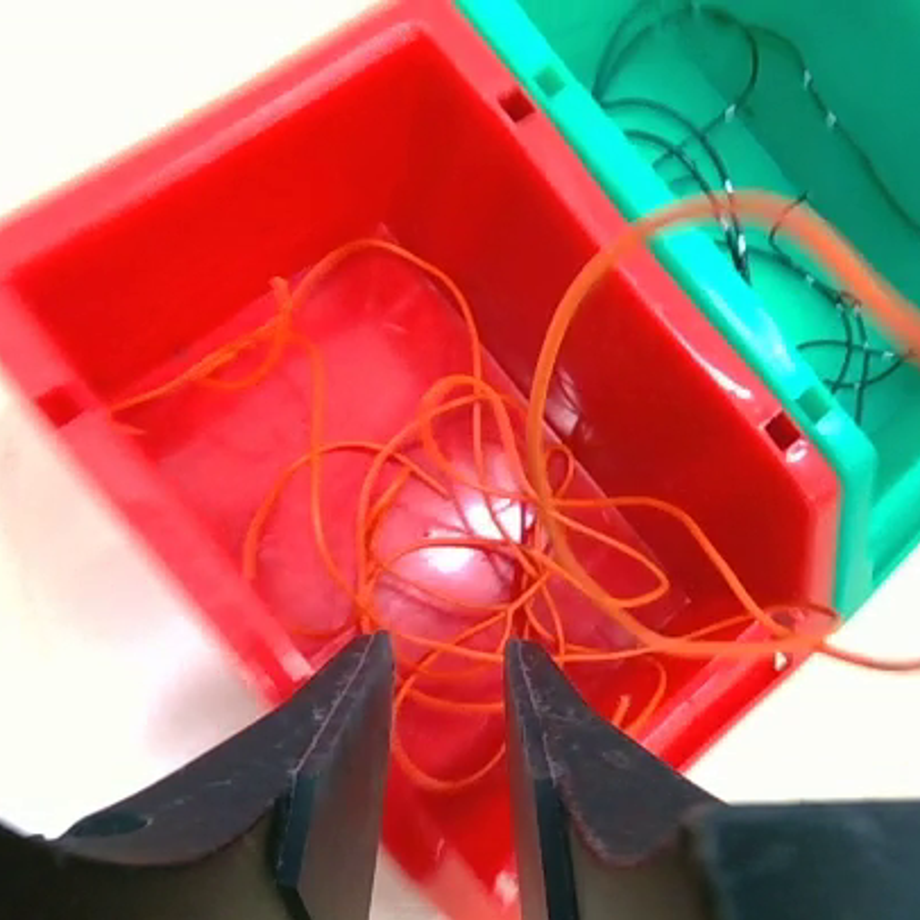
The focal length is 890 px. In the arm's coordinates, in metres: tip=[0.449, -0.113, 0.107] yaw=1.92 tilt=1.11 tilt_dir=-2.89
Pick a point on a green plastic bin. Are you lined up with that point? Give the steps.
Green plastic bin: at (914, 118)
Going straight down, the gripper lands at: (393, 689)
Offset right in the image ≈ 0.137 m
Offset up in the image ≈ 0.155 m
Image right, in the arm's axes = (cos(yaw), sin(yaw)) = (cos(1.92), sin(1.92)) = (-0.342, 0.940)
Image up, in the arm's axes = (-sin(yaw), cos(yaw)) = (-0.940, -0.342)
Move = offset right · image right + offset up · image up = 0.137 · (-0.342, 0.940) + 0.155 · (-0.940, -0.342) = (-0.193, 0.076) m
Goal = tip + move = (0.449, -0.113) + (-0.193, 0.076) = (0.256, -0.037) m
Distance to move = √((-0.193)² + 0.076²) = 0.207 m
Lined up (within 0.02 m)? 0.207 ≥ 0.02, so no
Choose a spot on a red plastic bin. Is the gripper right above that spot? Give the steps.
Red plastic bin: at (395, 134)
Going straight down, the gripper lands at: (393, 689)
Offset right in the image ≈ -0.007 m
Offset up in the image ≈ 0.127 m
Image right, in the arm's axes = (cos(yaw), sin(yaw)) = (cos(1.92), sin(1.92)) = (-0.342, 0.940)
Image up, in the arm's axes = (-sin(yaw), cos(yaw)) = (-0.940, -0.342)
Move = offset right · image right + offset up · image up = -0.007 · (-0.342, 0.940) + 0.127 · (-0.940, -0.342) = (-0.117, -0.050) m
Goal = tip + move = (0.449, -0.113) + (-0.117, -0.050) = (0.332, -0.163) m
Distance to move = √((-0.117)² + (-0.050)²) = 0.127 m
Lined up (within 0.02 m)? 0.127 ≥ 0.02, so no
